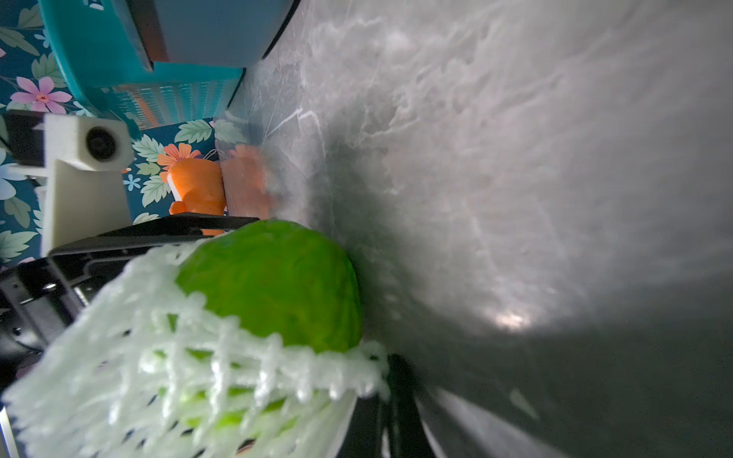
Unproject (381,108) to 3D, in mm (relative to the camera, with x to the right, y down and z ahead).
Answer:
(1, -36, 85)

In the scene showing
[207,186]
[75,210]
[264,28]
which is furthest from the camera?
[207,186]

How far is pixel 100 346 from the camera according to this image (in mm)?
68

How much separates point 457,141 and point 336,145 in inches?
2.52

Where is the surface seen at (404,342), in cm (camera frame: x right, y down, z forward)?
(1.0, 4.0, 9.3)

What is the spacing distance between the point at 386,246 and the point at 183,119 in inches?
14.54

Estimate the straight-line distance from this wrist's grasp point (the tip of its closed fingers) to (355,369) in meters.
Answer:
0.02

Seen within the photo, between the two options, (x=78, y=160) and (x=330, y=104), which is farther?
(x=78, y=160)

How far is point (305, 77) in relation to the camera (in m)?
0.13

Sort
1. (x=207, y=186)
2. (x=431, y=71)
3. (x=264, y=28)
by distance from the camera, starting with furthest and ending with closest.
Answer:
(x=207, y=186)
(x=264, y=28)
(x=431, y=71)

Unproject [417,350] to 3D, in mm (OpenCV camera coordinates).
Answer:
(13, 41, 88)

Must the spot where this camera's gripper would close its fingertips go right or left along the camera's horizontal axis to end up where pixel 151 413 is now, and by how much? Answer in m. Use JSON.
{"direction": "left", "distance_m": 0.062}

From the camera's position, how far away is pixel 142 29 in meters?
0.11

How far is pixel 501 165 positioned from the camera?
55 millimetres

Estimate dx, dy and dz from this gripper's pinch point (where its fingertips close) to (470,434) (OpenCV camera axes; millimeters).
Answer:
(26, 6, -22)

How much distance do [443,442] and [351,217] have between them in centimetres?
8.1

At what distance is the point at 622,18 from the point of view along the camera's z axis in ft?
0.12

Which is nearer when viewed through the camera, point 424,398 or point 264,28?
point 424,398

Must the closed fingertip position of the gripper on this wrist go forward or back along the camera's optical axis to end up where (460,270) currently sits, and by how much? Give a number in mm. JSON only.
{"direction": "back", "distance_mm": 27}

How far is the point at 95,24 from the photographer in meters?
0.15

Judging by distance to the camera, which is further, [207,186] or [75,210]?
[207,186]

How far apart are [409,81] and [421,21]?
0.044 feet

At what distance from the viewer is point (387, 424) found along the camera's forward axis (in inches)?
2.71

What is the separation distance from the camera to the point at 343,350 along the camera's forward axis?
86 millimetres

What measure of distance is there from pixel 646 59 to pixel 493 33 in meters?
0.03

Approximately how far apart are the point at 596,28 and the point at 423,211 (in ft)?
0.16

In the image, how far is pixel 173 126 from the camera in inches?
23.35
